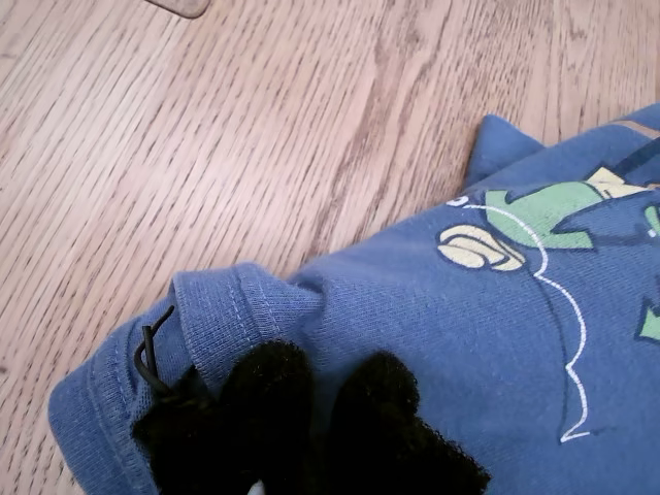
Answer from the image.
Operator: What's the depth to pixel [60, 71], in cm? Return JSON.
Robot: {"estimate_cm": 11.0}
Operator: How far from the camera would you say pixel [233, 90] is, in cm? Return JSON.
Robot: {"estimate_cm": 12.1}
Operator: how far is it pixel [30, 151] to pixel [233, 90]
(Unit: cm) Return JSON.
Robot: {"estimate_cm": 6.4}
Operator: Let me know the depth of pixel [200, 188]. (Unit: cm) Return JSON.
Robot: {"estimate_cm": 11.5}
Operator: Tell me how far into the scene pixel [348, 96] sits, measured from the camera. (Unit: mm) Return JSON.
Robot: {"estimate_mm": 130}
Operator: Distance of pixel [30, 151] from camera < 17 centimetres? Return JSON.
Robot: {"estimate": true}
